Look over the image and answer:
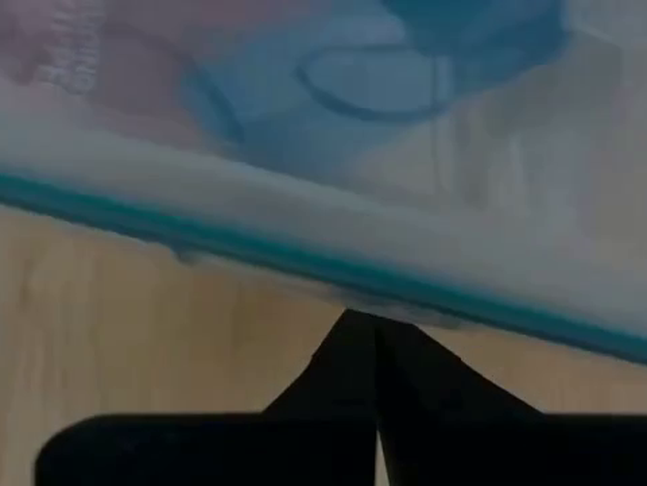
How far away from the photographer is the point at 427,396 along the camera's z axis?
6.3 centimetres

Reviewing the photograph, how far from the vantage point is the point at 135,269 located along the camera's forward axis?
154 mm

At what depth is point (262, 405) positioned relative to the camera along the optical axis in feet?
0.515

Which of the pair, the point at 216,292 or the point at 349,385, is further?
the point at 216,292

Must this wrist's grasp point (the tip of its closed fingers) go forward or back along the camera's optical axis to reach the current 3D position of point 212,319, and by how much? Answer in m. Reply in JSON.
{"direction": "forward", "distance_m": 0.048}

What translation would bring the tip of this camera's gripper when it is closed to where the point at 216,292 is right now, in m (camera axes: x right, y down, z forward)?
(-0.051, -0.002, 0.049)

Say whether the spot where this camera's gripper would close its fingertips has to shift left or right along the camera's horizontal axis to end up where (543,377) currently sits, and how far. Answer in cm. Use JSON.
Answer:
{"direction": "right", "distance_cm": 7.4}

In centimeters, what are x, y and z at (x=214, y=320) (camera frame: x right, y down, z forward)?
(-3.9, 2.8, 15.7)

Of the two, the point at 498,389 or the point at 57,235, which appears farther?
the point at 57,235

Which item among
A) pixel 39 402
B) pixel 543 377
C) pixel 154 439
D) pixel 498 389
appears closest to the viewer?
pixel 154 439

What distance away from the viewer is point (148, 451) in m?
0.036

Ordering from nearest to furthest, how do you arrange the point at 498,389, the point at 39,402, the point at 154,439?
the point at 154,439 → the point at 498,389 → the point at 39,402

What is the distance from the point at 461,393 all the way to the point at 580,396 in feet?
0.469

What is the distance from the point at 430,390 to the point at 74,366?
13.3cm

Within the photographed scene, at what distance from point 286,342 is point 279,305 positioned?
1.4 centimetres

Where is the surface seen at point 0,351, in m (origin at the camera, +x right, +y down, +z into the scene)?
(-0.107, 0.036, 0.146)

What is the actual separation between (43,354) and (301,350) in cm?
8.7

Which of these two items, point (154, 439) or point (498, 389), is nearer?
point (154, 439)

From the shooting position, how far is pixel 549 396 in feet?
0.555

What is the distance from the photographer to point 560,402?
0.557 ft

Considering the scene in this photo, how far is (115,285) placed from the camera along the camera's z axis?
15.3 centimetres

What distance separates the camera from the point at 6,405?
5.71 inches

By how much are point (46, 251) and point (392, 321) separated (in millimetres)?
125

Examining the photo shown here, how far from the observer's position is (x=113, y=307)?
152 mm

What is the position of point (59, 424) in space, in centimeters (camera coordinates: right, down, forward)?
(-8.8, 6.1, 14.7)

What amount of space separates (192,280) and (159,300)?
0.043 ft

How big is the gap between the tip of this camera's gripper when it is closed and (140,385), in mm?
92
